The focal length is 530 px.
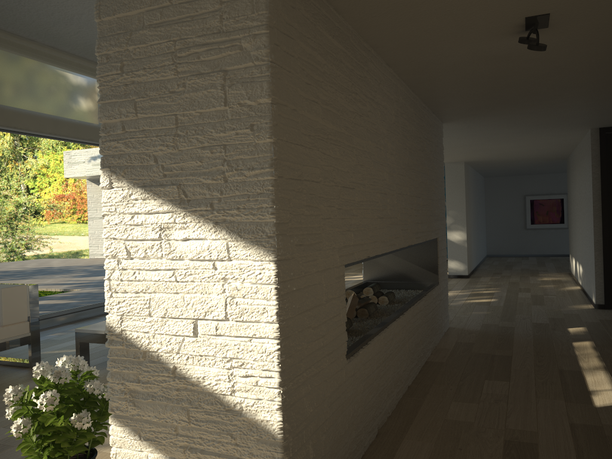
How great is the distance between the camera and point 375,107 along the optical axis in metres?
2.79

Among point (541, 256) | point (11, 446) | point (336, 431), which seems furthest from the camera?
point (541, 256)

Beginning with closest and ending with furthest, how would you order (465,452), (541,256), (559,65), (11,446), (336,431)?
(336,431)
(465,452)
(11,446)
(559,65)
(541,256)

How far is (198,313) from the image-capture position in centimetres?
175

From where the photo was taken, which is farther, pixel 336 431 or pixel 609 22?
pixel 609 22

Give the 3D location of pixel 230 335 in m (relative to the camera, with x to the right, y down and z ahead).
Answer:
(-0.24, 0.36, 1.71)

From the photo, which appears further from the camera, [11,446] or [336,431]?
[11,446]

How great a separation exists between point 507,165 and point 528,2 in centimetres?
811

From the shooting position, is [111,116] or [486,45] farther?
[486,45]

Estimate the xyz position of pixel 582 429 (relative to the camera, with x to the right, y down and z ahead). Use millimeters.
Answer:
(1361, 1018, 2608)

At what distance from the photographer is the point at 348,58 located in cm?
237

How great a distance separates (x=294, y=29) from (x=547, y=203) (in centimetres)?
1211

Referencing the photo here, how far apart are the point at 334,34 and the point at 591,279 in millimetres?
5199

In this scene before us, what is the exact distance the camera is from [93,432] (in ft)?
7.16

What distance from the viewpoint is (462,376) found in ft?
11.5

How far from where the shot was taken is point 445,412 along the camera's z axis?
9.51ft

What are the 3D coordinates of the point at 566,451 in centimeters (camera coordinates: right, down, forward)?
(117, 103, 238)

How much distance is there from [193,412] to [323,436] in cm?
50

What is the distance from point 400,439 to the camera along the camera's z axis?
8.41 feet

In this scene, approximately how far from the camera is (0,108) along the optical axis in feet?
17.1

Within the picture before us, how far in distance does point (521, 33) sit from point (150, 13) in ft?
5.83

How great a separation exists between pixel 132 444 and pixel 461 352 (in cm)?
291

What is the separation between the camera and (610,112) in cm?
478
